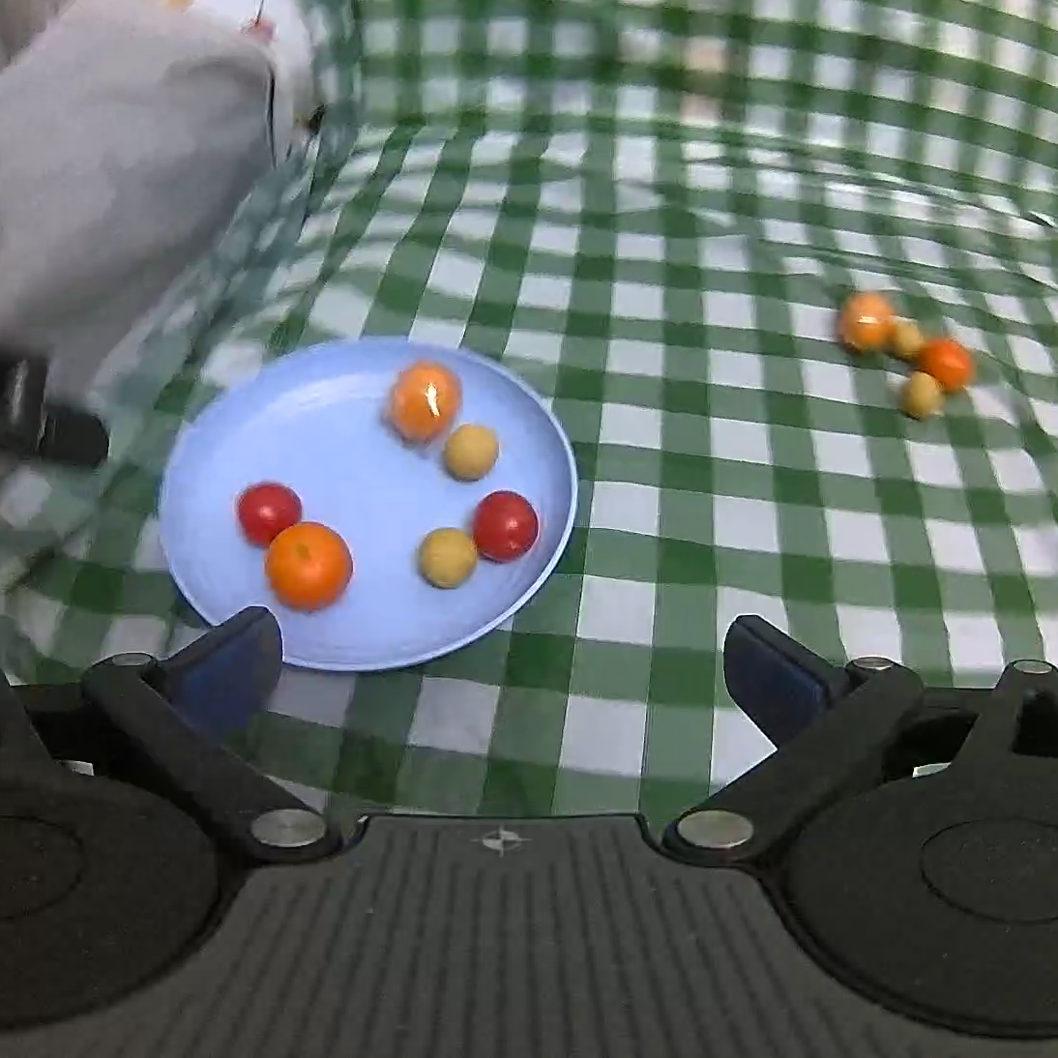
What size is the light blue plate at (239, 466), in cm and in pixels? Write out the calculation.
Actual span ≈ 19.9 cm
Edge pixels: (159, 533), (576, 476)
Apparent span = sqrt((576 - 159)^2 + (533 - 476)^2) = 421 px
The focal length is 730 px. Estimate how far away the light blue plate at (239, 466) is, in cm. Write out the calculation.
Depth = focal length * actual span / apparent span = 730 * 19.9 / 421 = 34.5 cm
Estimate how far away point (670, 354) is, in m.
0.430
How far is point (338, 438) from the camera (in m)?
0.375
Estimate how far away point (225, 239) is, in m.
0.464
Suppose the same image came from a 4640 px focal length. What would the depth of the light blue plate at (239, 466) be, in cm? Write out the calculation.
Depth = focal length * actual span / apparent span = 4640 * 19.9 / 421 = 219.3 cm
